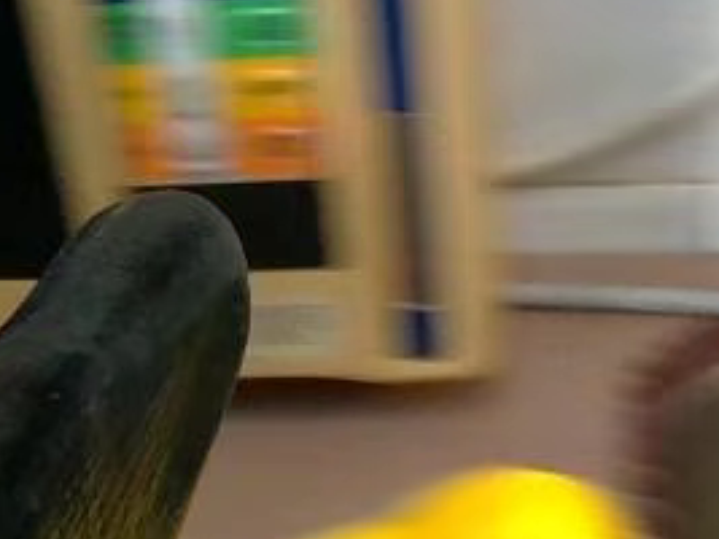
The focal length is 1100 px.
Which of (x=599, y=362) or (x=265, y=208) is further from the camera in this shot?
(x=599, y=362)

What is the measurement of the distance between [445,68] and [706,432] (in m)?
0.192

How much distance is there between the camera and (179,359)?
86 mm

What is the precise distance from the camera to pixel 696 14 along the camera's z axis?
0.478m

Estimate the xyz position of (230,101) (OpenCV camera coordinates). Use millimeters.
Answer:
(-41, -54, 355)

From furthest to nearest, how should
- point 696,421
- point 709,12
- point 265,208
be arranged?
point 709,12, point 696,421, point 265,208

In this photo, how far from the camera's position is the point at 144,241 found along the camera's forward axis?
0.304ft

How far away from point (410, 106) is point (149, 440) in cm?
27.8

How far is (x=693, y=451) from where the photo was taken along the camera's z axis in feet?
1.392

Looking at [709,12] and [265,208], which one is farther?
[709,12]

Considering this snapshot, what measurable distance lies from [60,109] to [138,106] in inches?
1.02

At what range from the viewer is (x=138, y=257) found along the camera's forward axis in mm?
90

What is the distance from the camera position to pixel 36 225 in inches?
15.10

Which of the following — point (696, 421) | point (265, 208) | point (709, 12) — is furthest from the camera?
point (709, 12)

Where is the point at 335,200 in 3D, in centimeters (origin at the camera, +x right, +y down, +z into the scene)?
(-0.7, -2.3, 36.4)

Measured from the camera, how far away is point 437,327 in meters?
0.382

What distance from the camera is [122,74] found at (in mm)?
357

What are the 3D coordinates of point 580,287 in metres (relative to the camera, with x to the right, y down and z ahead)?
(0.099, 0.008, 0.477)

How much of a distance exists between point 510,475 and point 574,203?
27.6cm

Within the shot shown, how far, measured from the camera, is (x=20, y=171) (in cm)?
37.7

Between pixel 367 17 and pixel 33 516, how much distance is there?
11.43 inches

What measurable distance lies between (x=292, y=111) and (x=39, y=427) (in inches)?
11.49
